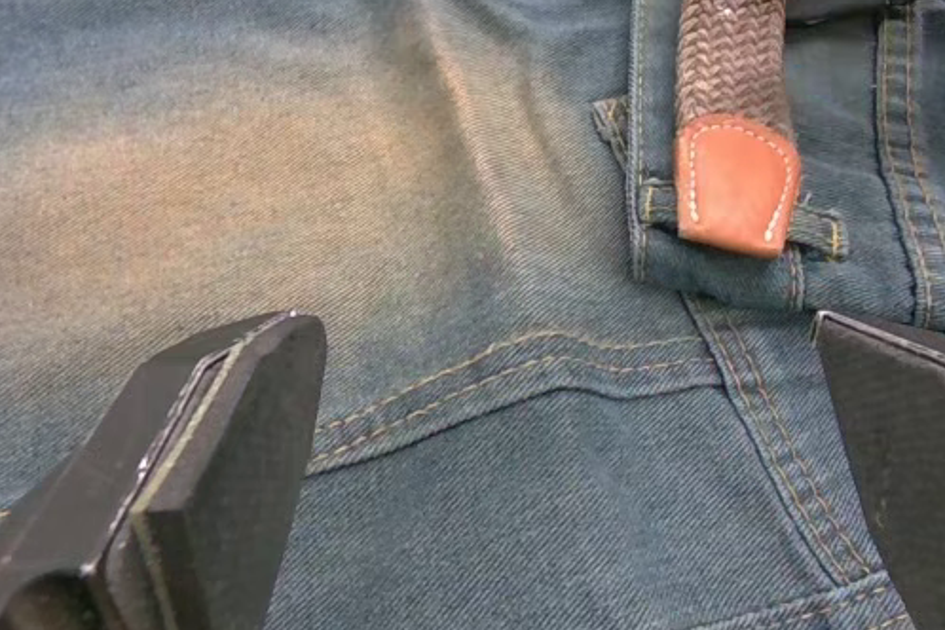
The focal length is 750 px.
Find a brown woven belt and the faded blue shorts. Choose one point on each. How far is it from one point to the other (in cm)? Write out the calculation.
Brown woven belt: at (737, 154), depth ~ 18.6 cm
Faded blue shorts: at (352, 90), depth ~ 20.3 cm
Difference in the image plane ~ 10.2 cm
Depth difference = 20.3 - 18.6 = 1.7 cm
Total distance = sqrt(difference in the image plane**2 + depth difference**2) = sqrt(10.2**2 + 1.7**2) = 10.3 cm
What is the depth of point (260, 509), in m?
0.077
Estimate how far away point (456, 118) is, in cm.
19.1
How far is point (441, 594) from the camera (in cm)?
14.4
